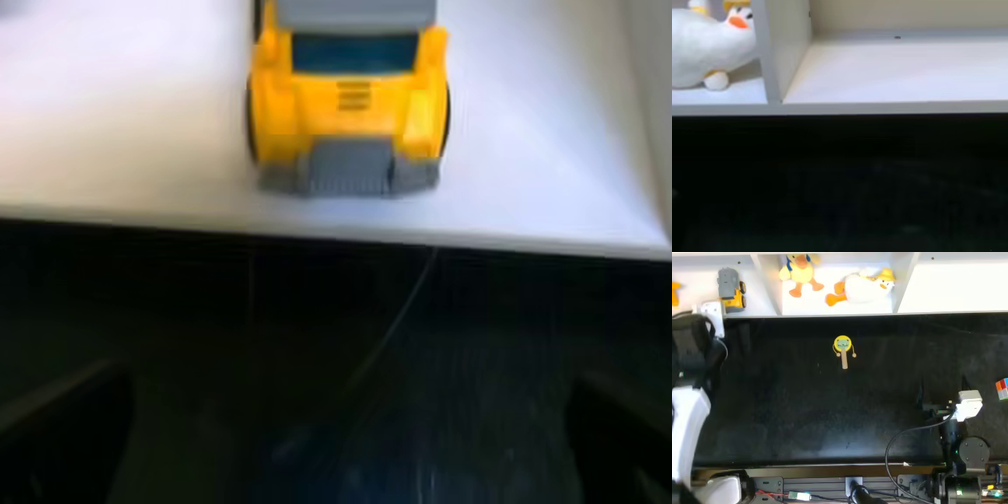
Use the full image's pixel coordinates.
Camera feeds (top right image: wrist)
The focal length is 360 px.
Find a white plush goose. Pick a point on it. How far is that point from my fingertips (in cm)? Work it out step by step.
Where the fingertips would meet: pixel (855, 198), depth ≈ 9.9 cm
White plush goose: pixel (693, 48), depth ≈ 32.1 cm
Ahead = object depth - fingertip depth = 32.1 - 9.9 = 22.2 cm
Right of the fingertips ≈ -14.5 cm
Down from the fingertips ≈ -6.6 cm
Total distance = √(ahead² + right² + down²) = √(22.2² + (-14.5)² + (-6.6)²) = 27.3 cm
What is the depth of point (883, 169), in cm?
35.6
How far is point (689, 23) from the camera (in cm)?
32.3
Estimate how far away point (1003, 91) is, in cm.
32.0
